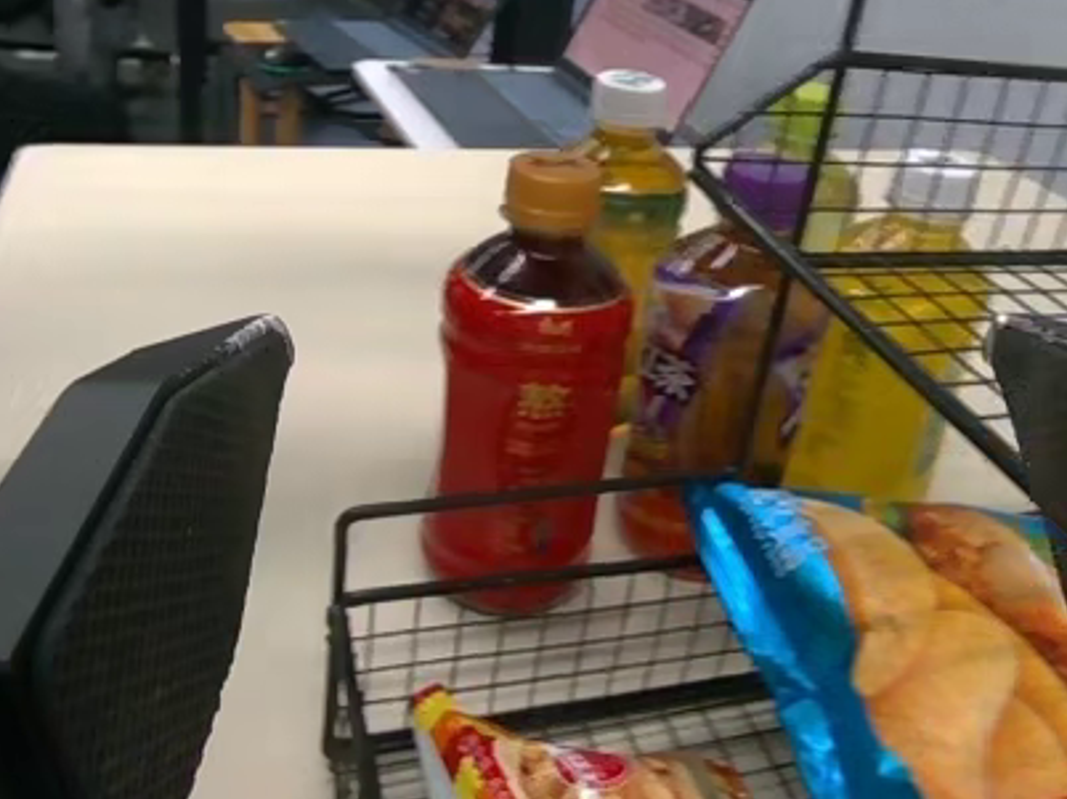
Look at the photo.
- object width the gold cap: 28 mm.
- estimated depth of the gold cap: 318 mm.
